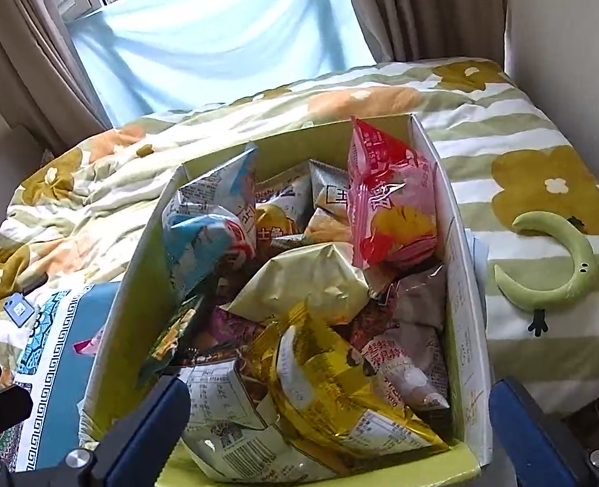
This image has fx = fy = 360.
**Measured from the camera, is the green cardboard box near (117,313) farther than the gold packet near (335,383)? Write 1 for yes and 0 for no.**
1

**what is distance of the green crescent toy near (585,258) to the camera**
41.8 cm

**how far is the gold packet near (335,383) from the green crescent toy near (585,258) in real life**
48.4 cm

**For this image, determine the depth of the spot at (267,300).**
22.7 cm

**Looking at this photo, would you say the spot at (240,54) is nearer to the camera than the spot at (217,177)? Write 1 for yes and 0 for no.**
0

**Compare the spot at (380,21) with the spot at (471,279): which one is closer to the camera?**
The spot at (471,279)

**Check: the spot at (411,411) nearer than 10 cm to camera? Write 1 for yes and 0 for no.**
0

